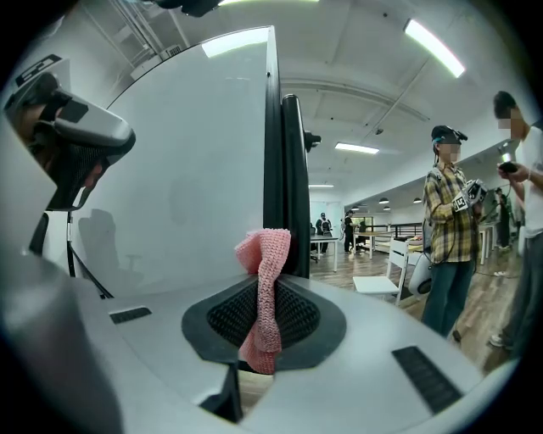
Q1. The spot at [327, 128] vs the spot at [381, 229], which is nearer the lens?
A1. spot at [327, 128]

Q2. The spot at [339, 257] vs the spot at [341, 178], which is nearer the lens?
A2. spot at [339, 257]

Q3. The spot at [363, 115] vs the spot at [347, 166], which is nearer the lens?
A3. spot at [363, 115]

